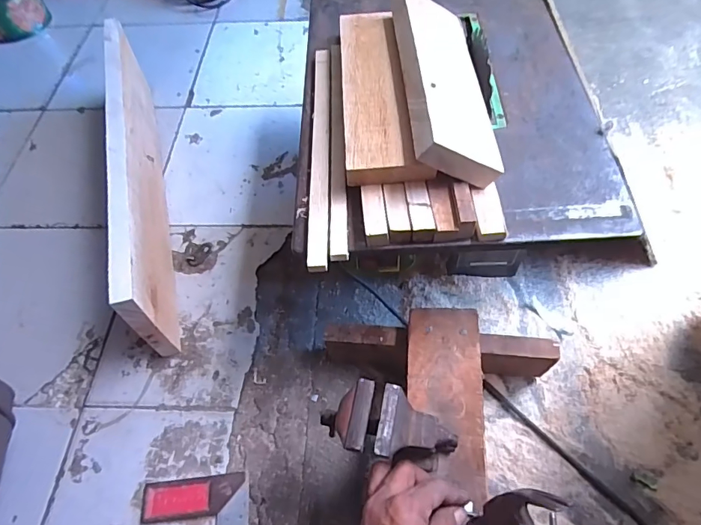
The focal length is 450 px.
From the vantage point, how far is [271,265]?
70.2cm

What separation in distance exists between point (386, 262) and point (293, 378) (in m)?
0.225

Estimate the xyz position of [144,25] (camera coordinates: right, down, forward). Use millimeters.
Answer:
(-488, -562, 1066)

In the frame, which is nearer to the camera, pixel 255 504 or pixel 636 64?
pixel 255 504

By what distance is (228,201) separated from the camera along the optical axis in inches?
30.24

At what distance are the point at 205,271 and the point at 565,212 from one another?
20.12 inches

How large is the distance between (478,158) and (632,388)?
386mm

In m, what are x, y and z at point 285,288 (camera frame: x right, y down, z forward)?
(-0.099, 0.040, 0.688)

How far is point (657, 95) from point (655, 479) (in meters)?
0.690

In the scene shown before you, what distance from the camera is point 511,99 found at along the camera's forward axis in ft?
1.709

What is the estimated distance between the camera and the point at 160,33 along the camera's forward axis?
1045 millimetres

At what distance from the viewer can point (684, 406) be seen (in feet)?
1.835

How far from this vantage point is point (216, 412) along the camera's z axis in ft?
1.915

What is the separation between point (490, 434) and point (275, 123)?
65.2cm

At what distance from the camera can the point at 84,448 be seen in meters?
0.565

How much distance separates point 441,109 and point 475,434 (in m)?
0.322

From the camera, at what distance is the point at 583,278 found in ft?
2.171

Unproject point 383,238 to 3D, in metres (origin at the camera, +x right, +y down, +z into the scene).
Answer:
(0.031, -0.023, 0.423)

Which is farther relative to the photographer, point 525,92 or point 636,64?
point 636,64

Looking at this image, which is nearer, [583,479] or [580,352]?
[583,479]

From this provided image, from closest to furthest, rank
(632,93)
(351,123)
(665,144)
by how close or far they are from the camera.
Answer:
(351,123) < (665,144) < (632,93)

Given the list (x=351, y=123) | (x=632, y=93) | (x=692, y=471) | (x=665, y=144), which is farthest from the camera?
(x=632, y=93)

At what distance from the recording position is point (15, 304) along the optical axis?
25.84 inches
